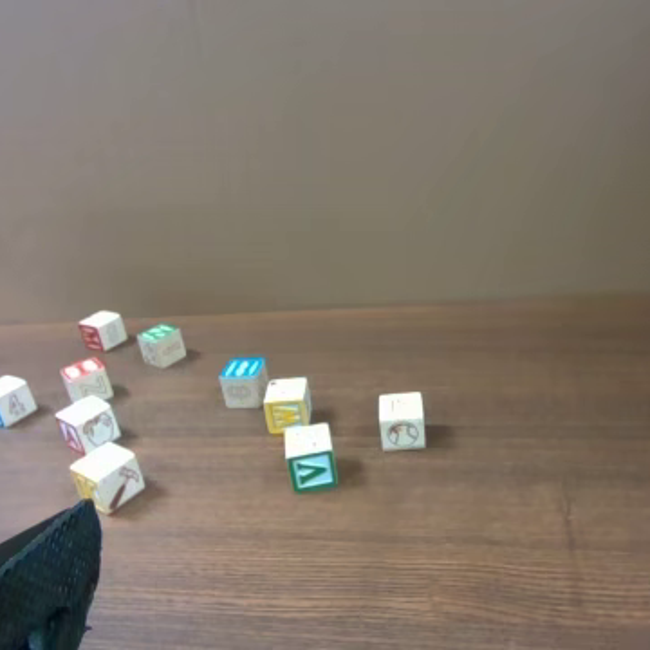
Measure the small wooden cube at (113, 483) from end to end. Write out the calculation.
Real size ≈ 3.8 cm
Opposite edges: (91, 454), (126, 501)
Size in the image = √((126 - 91)² + (501 - 454)²) = 59 px
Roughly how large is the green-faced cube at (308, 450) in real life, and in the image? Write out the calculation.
Real size ≈ 4.1 cm
Opposite edges: (304, 426), (315, 490)
Size in the image = √((315 - 304)² + (490 - 426)²) = 65 px
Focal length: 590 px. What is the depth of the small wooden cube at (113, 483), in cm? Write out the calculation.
Depth = focal length · real size / size in the image = 590 · 3.8 / 59 = 38.0 cm
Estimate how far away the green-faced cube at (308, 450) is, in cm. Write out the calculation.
Depth = focal length · real size / size in the image = 590 · 4.1 / 65 = 37.2 cm
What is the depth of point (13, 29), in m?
0.543
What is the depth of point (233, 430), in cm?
44.6
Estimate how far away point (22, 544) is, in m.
0.077
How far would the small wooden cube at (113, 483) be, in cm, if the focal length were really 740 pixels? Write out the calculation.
Depth = focal length · real size / size in the image = 740 · 3.8 / 59 = 47.7 cm
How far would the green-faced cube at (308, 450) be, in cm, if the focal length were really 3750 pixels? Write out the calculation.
Depth = focal length · real size / size in the image = 3750 · 4.1 / 65 = 236.5 cm
